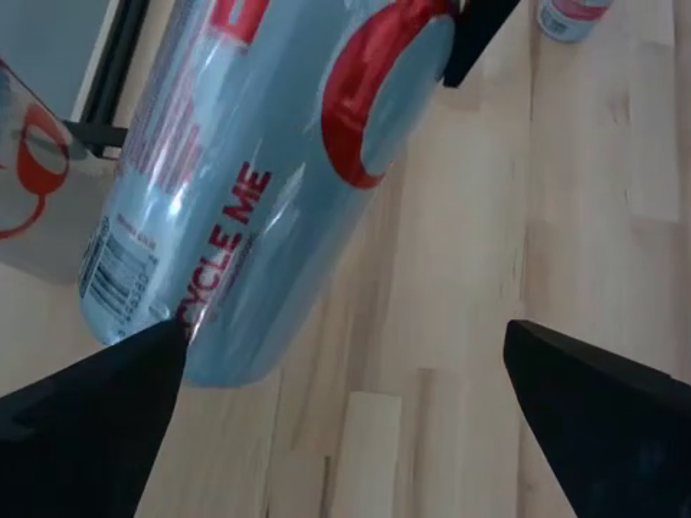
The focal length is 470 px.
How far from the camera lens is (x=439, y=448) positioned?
0.363m

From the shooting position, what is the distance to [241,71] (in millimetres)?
93

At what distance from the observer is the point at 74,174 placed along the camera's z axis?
0.590ft

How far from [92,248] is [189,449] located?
0.139 metres

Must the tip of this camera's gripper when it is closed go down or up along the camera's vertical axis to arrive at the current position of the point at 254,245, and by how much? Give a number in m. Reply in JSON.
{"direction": "up", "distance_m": 0.023}

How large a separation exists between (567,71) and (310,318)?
0.346 meters

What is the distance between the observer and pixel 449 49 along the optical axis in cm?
10.7

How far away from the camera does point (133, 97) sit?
0.425 meters

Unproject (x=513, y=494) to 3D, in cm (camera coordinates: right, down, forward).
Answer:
(12.6, 17.8, 35.7)

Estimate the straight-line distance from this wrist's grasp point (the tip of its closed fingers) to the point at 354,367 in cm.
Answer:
27.3

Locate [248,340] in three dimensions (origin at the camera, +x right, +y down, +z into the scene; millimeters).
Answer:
(-24, 20, 112)

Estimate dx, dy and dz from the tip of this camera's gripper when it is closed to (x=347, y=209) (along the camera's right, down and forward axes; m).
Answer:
(-0.002, -0.032, 0.000)

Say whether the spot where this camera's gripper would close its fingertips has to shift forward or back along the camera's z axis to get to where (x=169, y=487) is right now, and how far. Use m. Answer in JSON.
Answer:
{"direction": "forward", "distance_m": 0.100}

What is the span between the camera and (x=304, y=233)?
0.349 ft

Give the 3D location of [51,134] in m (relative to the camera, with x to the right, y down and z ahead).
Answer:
(-0.108, -0.046, 0.163)

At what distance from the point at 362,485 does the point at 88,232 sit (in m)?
0.268

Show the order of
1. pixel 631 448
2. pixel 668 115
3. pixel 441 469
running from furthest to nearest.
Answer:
pixel 668 115, pixel 441 469, pixel 631 448

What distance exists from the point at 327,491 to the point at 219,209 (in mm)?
312

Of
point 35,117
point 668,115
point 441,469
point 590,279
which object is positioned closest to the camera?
point 35,117

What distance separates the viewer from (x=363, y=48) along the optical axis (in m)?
0.094

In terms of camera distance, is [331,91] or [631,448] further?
[331,91]

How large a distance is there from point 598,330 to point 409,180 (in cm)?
20.0

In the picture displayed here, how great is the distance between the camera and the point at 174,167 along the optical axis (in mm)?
97

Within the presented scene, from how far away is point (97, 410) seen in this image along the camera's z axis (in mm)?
67

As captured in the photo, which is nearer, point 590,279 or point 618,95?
point 590,279

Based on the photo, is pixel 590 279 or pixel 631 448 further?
pixel 590 279
